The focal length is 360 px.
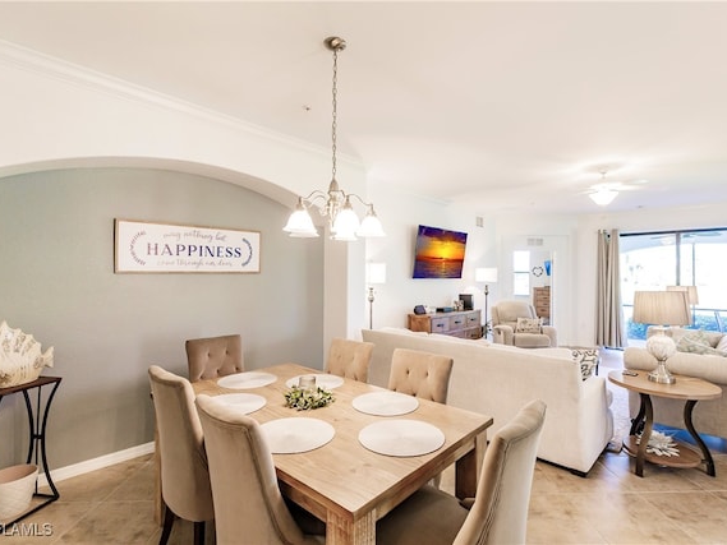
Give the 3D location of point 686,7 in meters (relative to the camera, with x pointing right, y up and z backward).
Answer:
(1.47, 1.20, -1.61)

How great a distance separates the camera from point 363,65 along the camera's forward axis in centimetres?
216

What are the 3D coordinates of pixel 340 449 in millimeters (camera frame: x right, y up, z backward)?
(-93, -737, -1515)

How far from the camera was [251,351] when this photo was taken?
11.9 feet

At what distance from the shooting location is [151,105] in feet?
8.57

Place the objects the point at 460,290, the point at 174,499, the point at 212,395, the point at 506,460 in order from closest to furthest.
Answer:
1. the point at 506,460
2. the point at 174,499
3. the point at 212,395
4. the point at 460,290

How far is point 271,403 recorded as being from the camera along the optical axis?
80.3 inches

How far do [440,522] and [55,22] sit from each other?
2940mm

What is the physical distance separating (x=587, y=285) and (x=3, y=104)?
27.5 ft

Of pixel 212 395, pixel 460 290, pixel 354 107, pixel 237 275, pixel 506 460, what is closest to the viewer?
pixel 506 460

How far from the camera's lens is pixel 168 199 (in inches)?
121

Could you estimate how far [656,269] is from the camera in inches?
266

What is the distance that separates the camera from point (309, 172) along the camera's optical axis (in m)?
3.56

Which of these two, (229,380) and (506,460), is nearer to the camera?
(506,460)

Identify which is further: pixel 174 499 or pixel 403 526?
pixel 174 499

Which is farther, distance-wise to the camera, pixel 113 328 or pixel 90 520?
pixel 113 328

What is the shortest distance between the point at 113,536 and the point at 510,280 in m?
7.11

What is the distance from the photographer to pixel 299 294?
159 inches

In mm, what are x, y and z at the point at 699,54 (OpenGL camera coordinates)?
(1845, 1198, -1947)

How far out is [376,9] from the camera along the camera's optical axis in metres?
1.70

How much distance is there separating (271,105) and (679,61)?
2568mm

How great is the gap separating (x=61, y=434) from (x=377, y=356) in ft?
8.18

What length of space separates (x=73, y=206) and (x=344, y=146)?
7.20ft
